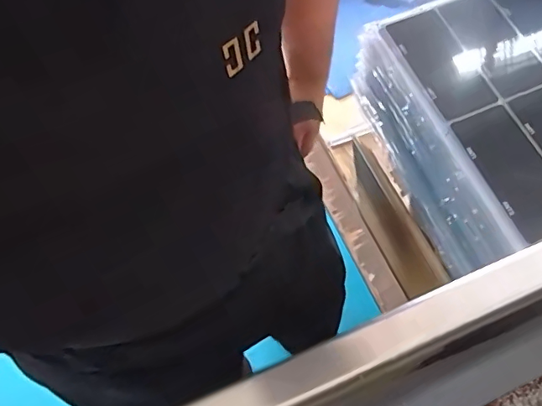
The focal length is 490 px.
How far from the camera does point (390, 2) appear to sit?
928 mm

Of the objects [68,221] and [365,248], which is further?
[365,248]

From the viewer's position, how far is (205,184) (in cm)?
34.9

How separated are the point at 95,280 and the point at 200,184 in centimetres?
8.6

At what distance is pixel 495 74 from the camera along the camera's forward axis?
0.437m

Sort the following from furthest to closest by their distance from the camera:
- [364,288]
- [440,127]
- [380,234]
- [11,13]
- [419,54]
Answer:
[364,288] > [380,234] > [419,54] > [440,127] > [11,13]

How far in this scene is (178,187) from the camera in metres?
0.348

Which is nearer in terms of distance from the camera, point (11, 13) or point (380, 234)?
point (11, 13)

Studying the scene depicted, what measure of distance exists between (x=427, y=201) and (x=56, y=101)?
30.7 centimetres

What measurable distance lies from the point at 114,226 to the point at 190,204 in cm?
4.7

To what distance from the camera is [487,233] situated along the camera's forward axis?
1.260ft

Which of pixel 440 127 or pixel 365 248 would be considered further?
pixel 365 248

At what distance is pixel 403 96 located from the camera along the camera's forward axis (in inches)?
18.23

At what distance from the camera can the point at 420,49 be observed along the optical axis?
471 mm

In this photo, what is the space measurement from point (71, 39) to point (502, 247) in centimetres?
33.1

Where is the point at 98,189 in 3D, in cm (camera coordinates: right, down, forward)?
(-10.1, -0.7, 34.0)

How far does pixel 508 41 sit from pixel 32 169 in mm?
417

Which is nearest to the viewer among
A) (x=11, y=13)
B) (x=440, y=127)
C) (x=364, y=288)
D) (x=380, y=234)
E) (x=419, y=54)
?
(x=11, y=13)

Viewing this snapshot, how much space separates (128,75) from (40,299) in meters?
0.144

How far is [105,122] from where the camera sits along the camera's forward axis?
1.123ft

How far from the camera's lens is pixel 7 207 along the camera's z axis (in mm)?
321

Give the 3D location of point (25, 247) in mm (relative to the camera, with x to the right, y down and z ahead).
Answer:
(-133, 27, 320)

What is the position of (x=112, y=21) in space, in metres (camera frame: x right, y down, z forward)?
(-0.090, -0.109, 0.336)
